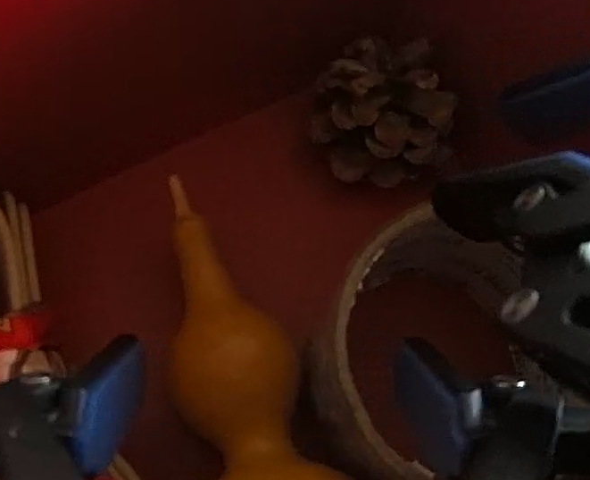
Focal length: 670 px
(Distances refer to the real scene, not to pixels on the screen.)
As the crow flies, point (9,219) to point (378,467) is 5.1 inches.
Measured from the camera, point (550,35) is 7.1 inches away.
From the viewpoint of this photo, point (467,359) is 8.7 inches away.
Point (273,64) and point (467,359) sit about 4.8 inches from each other.
